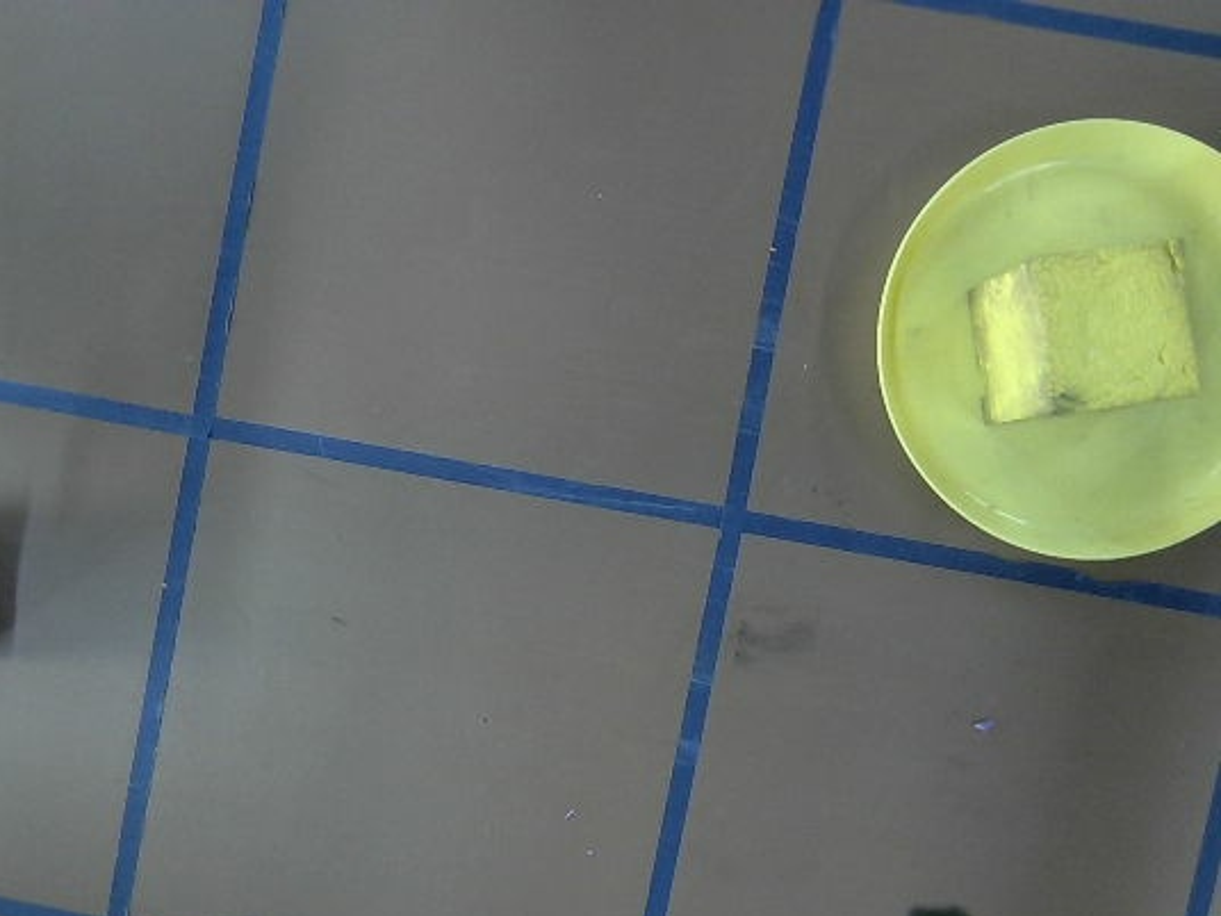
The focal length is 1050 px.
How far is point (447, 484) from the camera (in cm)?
47.9
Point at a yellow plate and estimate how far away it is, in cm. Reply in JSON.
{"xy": [948, 436], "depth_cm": 46.4}
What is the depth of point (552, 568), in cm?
47.8
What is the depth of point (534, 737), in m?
0.48
